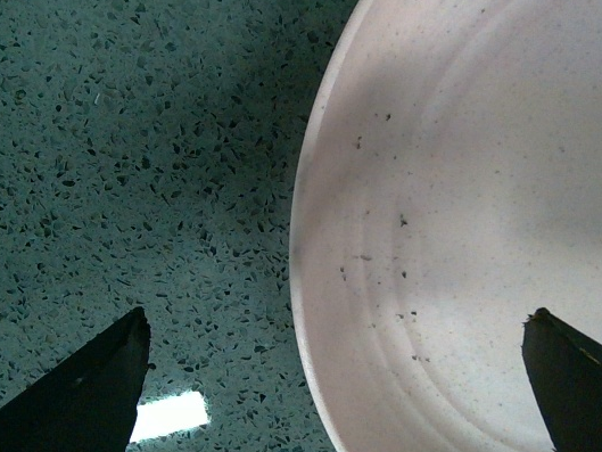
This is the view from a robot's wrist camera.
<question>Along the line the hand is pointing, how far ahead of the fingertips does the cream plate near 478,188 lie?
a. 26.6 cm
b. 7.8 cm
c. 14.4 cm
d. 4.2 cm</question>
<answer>d.</answer>
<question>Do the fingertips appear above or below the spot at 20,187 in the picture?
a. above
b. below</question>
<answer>b.</answer>
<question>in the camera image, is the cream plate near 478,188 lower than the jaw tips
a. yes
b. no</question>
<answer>b.</answer>
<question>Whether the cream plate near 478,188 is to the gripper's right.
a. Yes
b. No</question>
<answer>a.</answer>
